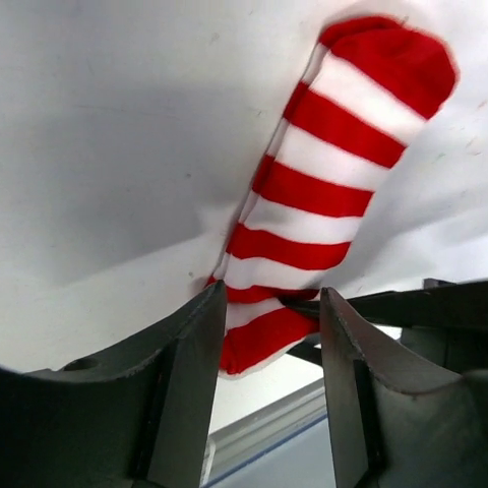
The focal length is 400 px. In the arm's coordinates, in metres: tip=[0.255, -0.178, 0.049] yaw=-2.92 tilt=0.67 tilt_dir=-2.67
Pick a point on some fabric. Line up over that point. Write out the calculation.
Fabric: at (378, 76)
Going straight down, the gripper lands at: (216, 234)
Offset right in the image ~ 0.072 m
Offset up in the image ~ 0.057 m
Image right, in the arm's axes = (cos(yaw), sin(yaw)) = (cos(-2.92), sin(-2.92)) = (-0.976, -0.220)
Image up, in the arm's axes = (-sin(yaw), cos(yaw)) = (0.220, -0.976)
Move = offset right * image right + offset up * image up = 0.072 * (-0.976, -0.220) + 0.057 * (0.220, -0.976) = (-0.058, -0.071) m
New position = tip + move = (0.255, -0.178) + (-0.058, -0.071) = (0.197, -0.249) m
Distance to move = sqrt((-0.058)**2 + (-0.071)**2) = 0.092 m
Lined up before the move (within 0.02 m)? 0.092 >= 0.02, so no
